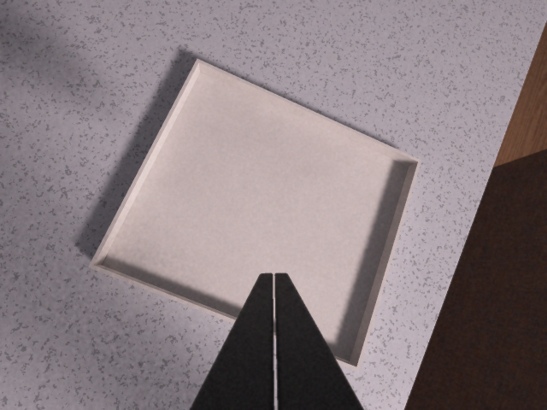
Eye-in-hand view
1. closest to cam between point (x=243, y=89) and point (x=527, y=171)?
Point (x=243, y=89) is closer to the camera.
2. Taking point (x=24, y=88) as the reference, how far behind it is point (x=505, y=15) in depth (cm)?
Just about 9.7 cm.
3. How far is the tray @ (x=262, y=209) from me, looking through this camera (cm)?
26.7 cm, roughly.
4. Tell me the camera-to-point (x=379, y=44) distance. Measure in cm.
Somewhere near 32.0 cm.
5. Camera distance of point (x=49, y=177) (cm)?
Approximately 24.8 cm.
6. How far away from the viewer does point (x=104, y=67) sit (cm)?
Roughly 27.1 cm.
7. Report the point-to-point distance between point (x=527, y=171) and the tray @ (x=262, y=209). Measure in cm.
77.7 cm or so.
